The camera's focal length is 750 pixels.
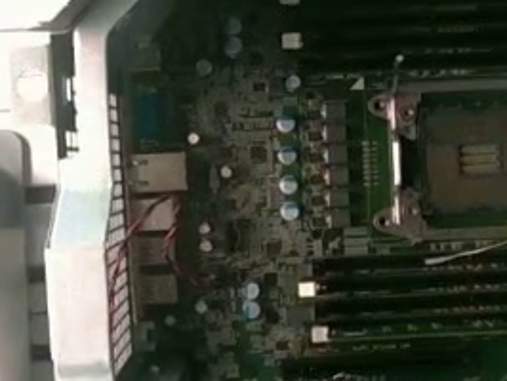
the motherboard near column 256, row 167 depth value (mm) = 359
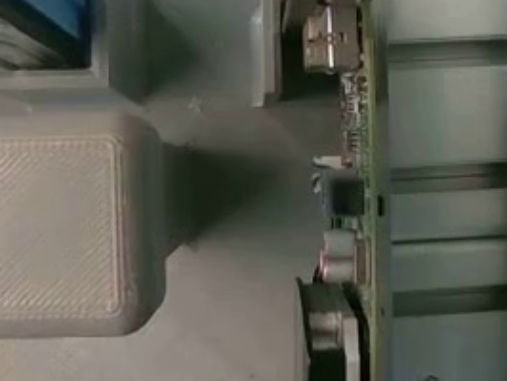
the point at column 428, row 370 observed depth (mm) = 240
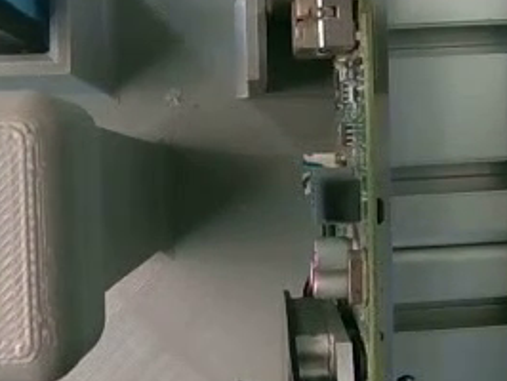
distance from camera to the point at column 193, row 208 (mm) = 212
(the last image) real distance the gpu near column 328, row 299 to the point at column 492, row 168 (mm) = 89
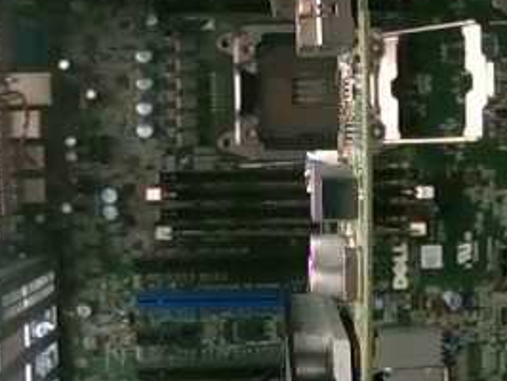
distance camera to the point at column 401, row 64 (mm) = 421
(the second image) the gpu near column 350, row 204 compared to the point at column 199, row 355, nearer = gpu near column 350, row 204
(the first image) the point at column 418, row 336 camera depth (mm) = 353
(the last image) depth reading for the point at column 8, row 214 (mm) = 401
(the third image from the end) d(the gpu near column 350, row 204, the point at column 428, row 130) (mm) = 87
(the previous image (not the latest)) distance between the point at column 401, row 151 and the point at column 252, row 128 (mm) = 43
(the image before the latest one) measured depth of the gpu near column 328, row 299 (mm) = 149
